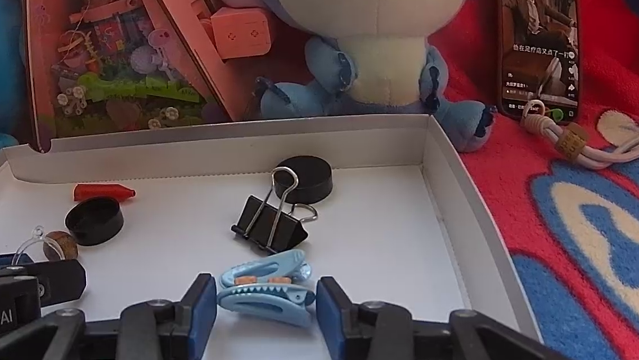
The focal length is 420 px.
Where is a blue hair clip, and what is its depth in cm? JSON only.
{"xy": [274, 301], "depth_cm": 15.9}
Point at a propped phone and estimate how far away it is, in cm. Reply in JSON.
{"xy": [540, 60], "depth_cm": 27.6}
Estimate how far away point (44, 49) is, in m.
0.277
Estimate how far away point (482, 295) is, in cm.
14.7
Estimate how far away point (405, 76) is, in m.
0.245
